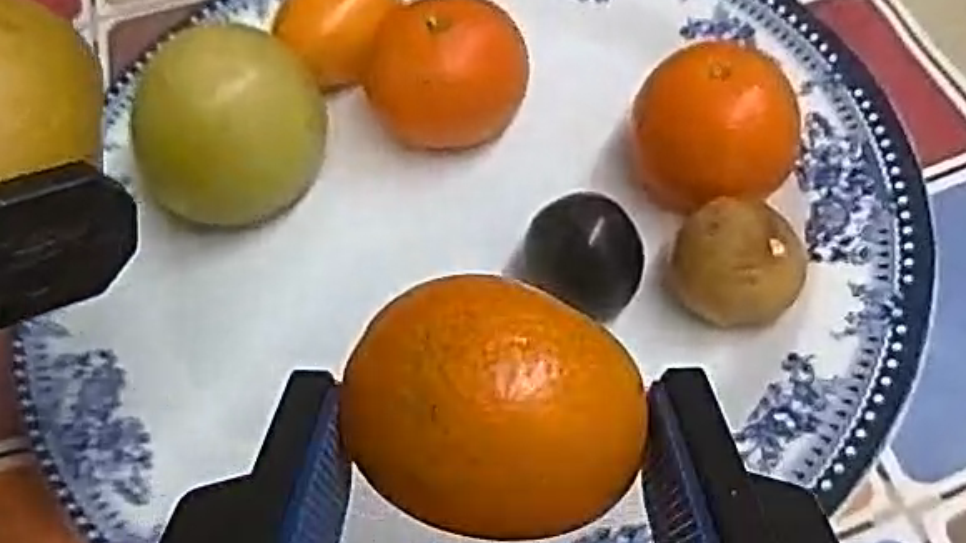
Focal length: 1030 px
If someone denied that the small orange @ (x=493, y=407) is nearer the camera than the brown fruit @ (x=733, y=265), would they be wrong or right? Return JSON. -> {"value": "wrong"}
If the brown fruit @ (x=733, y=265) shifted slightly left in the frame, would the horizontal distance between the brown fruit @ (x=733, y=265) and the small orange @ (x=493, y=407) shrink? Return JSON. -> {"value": "yes"}
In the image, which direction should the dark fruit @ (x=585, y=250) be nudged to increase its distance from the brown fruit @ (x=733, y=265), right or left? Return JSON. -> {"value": "left"}
